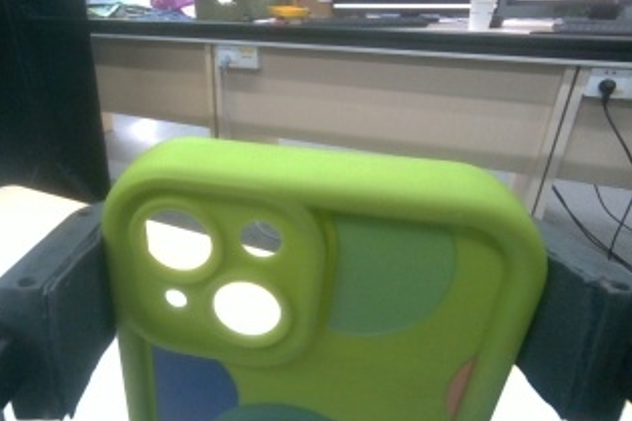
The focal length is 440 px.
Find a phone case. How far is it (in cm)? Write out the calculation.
Position in the image: (328, 273)
Edge pixels: (113, 285), (542, 285)
Span in the image = 542 − 113 = 429 px
Physical span ≈ 7.7 cm
Distance from the camera = focal length × physical span ÷ span in the image = 440 × 7.7 ÷ 429 = 7.9 cm
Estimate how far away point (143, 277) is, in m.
0.084
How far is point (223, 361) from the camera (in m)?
0.087
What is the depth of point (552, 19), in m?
1.494
